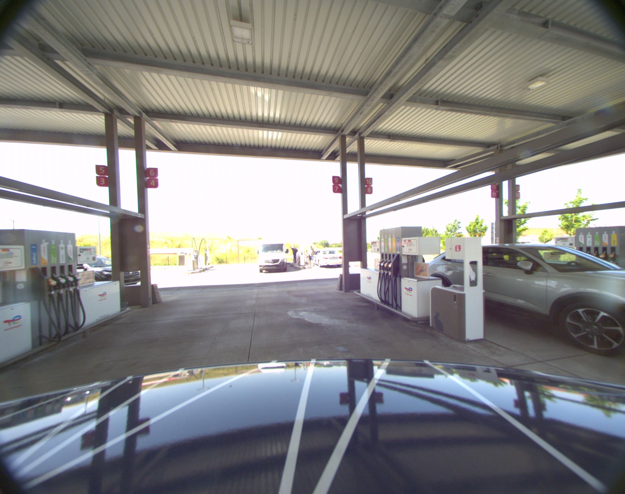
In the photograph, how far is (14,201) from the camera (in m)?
3.13

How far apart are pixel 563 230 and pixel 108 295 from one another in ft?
107

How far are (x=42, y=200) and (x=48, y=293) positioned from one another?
152 cm

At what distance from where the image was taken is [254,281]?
12.2m

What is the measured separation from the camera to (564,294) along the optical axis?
322 cm

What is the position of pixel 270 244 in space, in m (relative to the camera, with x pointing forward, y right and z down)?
(16.47, -3.26, -0.35)

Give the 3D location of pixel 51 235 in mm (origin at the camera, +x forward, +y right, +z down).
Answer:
(44922, -53600, -2783)

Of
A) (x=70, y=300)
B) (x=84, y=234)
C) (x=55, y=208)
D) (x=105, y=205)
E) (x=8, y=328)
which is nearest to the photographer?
(x=8, y=328)

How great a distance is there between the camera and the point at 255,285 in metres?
10.8

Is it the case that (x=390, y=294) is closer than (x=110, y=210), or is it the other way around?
(x=390, y=294)

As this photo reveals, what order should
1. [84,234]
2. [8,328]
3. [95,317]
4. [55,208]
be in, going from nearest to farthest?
[8,328] → [55,208] → [95,317] → [84,234]

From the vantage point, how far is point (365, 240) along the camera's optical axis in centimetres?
782

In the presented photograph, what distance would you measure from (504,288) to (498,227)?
22.8 ft

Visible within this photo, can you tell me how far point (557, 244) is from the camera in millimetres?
7506

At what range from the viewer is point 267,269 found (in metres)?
15.0

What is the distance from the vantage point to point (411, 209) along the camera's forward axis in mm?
5113

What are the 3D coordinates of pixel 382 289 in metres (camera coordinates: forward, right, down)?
(5.49, 1.73, 0.99)

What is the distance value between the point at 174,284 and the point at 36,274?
29.0 feet

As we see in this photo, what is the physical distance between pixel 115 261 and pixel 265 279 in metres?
7.26

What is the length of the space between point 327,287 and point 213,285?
5918 mm

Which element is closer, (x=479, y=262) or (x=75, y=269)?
(x=479, y=262)

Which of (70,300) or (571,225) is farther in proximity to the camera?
(571,225)

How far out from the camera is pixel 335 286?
9.88m
